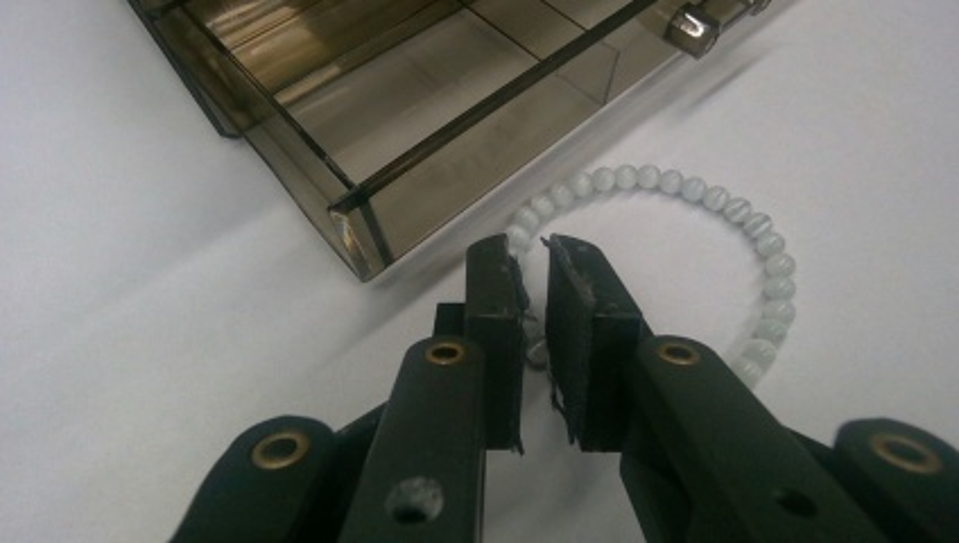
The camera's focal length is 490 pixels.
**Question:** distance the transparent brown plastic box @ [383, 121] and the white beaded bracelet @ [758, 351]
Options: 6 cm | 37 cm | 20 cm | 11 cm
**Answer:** 11 cm

